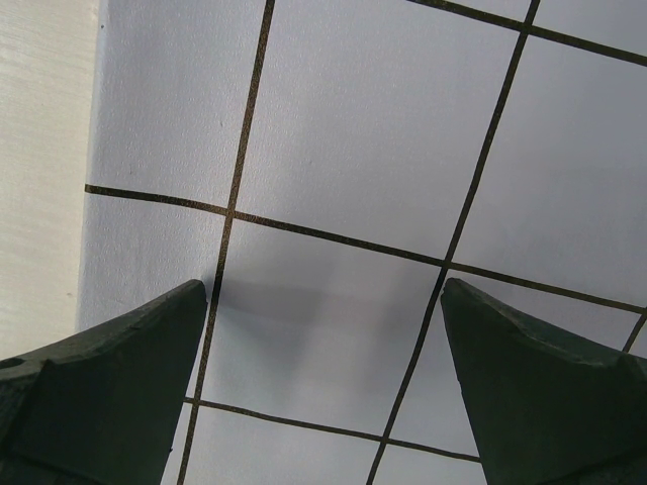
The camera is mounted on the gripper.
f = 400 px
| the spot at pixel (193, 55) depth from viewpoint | 13.1 cm |
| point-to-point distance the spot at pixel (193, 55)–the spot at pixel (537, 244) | 14.0 cm |
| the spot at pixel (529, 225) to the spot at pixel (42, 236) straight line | 18.3 cm |
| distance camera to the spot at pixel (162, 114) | 13.6 cm |
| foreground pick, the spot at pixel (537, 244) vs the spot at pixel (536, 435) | the spot at pixel (536, 435) |
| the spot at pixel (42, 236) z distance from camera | 14.8 cm |
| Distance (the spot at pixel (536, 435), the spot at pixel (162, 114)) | 14.3 cm |
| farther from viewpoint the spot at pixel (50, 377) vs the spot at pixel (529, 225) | the spot at pixel (529, 225) |
